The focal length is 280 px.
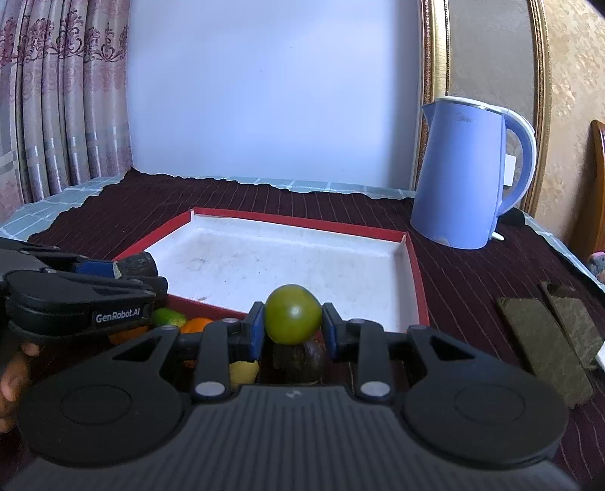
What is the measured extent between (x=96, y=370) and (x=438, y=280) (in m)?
0.342

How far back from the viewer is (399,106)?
2.437 feet

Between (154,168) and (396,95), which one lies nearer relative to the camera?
(396,95)

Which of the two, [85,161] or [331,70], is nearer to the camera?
[331,70]

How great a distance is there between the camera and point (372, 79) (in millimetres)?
733

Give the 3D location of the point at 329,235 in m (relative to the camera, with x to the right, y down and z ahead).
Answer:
(0.049, -0.007, 0.372)

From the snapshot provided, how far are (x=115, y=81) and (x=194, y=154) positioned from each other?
0.594 m

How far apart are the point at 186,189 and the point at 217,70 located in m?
0.557

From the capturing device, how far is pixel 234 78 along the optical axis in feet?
2.825

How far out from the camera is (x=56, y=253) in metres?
0.147

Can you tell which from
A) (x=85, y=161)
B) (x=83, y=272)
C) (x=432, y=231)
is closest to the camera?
(x=83, y=272)

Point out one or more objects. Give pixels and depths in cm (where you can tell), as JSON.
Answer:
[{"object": "yellow fruit", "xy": [244, 372]}, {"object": "blue kettle", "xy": [469, 176], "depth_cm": 35.4}, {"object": "lime", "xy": [168, 316], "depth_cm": 21.0}, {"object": "green round fruit", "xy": [293, 314], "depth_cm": 12.7}, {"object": "curtain", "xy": [57, 94]}, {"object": "dark round fruit", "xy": [301, 357], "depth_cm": 17.7}]

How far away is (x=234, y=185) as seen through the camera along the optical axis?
643mm

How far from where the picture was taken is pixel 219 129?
96.0 centimetres

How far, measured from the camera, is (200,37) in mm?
816

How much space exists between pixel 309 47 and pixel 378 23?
239 mm

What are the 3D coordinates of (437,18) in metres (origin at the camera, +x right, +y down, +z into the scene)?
(0.386, -0.593, 0.498)

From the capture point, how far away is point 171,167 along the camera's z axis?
109.3cm
